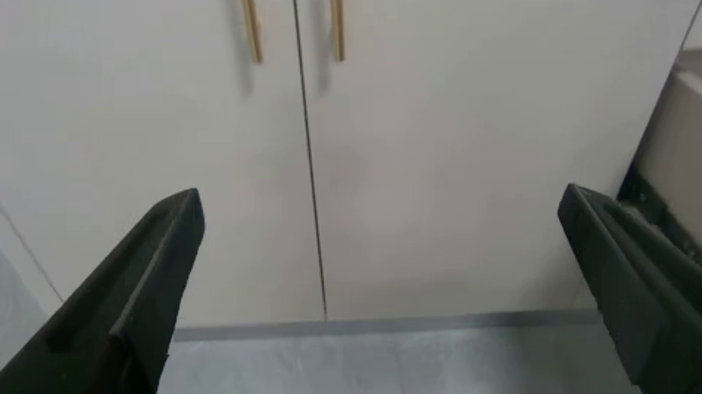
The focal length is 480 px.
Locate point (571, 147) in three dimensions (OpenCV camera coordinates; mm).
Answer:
(261, -58, 571)

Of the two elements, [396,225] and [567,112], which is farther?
[396,225]

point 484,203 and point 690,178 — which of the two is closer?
point 690,178

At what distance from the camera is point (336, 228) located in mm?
628

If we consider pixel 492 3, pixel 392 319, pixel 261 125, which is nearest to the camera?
pixel 492 3

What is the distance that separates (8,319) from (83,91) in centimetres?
34.0

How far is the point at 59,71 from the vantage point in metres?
0.466

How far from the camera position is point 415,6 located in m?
0.458

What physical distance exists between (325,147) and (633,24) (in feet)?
1.102

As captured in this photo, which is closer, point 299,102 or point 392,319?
point 299,102

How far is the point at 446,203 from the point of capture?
0.615 metres

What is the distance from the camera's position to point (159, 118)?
0.506m

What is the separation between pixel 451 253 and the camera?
2.208 ft

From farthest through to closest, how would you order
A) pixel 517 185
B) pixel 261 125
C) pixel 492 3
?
pixel 517 185, pixel 261 125, pixel 492 3

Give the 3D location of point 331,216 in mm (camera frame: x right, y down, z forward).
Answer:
(-25, 26, 614)

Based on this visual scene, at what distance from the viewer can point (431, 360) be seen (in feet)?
2.665

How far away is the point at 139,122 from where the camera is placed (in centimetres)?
50.8

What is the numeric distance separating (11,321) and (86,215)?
0.190 meters

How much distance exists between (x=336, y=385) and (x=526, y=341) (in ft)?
1.134

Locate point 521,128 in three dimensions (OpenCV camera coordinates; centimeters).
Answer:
(19.4, -7.7, 55.0)

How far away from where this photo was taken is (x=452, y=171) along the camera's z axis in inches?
22.89

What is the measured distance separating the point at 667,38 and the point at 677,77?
0.064 m

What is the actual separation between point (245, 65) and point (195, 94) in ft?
0.203
